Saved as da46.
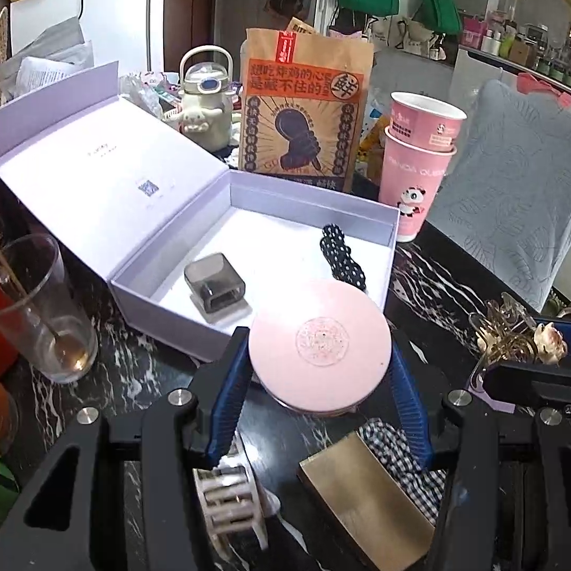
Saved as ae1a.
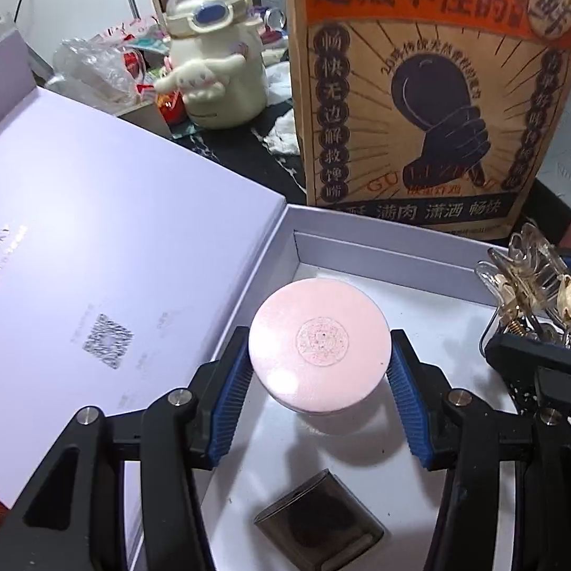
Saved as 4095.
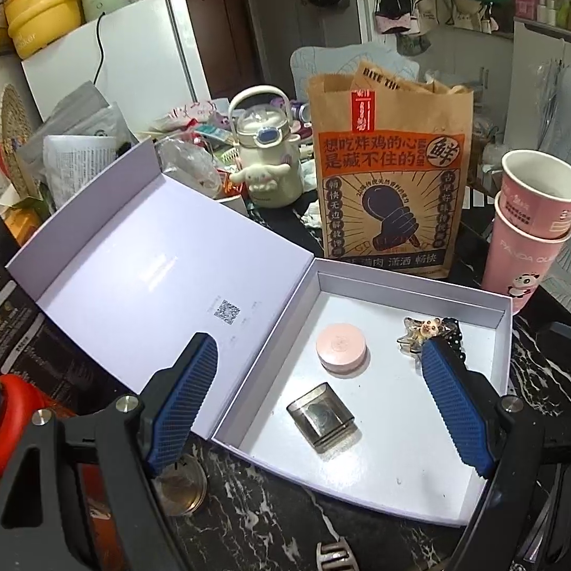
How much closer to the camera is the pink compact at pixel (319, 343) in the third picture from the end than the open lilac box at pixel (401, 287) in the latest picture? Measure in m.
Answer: 0.232m
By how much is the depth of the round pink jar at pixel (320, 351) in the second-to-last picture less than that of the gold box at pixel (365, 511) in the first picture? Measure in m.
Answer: 0.042m
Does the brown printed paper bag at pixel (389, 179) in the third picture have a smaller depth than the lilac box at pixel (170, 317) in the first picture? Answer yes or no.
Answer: No
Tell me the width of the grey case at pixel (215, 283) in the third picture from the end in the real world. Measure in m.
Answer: About 0.045m
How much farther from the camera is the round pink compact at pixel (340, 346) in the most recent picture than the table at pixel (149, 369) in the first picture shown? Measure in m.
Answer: 0.073m
